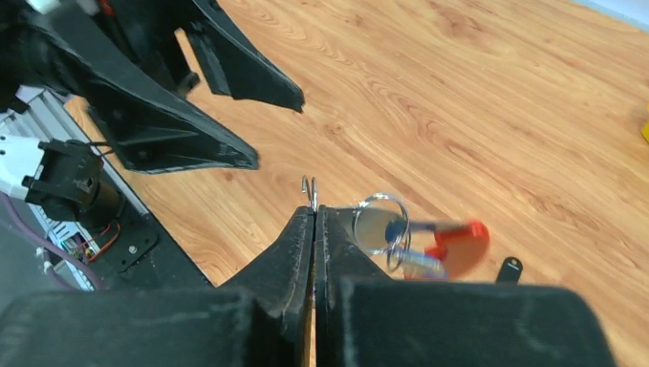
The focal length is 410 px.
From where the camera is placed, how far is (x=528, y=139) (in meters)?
0.566

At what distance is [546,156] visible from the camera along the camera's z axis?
55.2cm

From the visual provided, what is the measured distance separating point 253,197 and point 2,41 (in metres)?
0.374

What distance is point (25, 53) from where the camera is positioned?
0.779 ft

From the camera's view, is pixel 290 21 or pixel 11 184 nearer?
pixel 11 184

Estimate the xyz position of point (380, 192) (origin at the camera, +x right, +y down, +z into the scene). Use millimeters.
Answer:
(76, 12, 560)

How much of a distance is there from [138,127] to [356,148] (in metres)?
0.398

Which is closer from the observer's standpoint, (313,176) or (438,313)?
(438,313)

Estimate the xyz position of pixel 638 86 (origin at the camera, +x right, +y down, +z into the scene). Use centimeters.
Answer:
(44.3, -13.7, 58.0)

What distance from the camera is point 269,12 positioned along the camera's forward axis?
2.420 feet

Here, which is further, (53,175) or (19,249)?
(19,249)

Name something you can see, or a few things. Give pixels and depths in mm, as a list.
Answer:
- black key (509, 269): 495 mm

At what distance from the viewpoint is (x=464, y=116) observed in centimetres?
59.5

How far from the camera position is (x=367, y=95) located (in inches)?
24.87

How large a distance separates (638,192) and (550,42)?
26.0 cm

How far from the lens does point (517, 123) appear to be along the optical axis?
1.899 ft

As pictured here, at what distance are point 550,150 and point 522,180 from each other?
0.199 ft

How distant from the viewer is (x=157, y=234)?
1.870 feet
